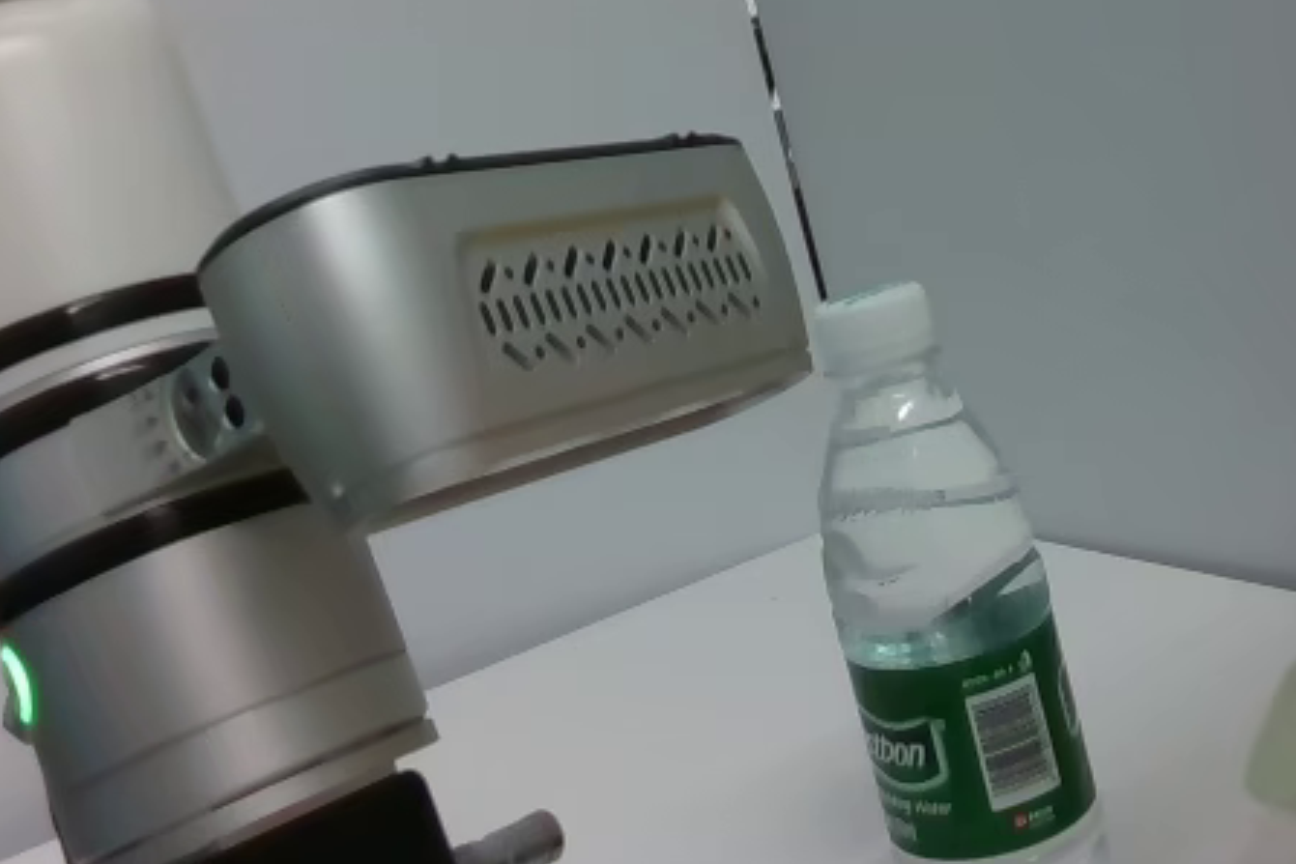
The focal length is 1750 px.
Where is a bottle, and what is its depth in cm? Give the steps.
Position in the image: (940, 653)
Endpoints: (834, 610), (1042, 558)
Apparent size = √((1042 - 834)² + (610 - 558)²) = 214 px
Real size ≈ 5.9 cm
Distance = focal length · real size / apparent size = 1750 · 5.9 / 214 = 48.2 cm
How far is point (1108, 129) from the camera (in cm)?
71.9
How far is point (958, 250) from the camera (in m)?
0.834
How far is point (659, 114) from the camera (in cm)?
91.1
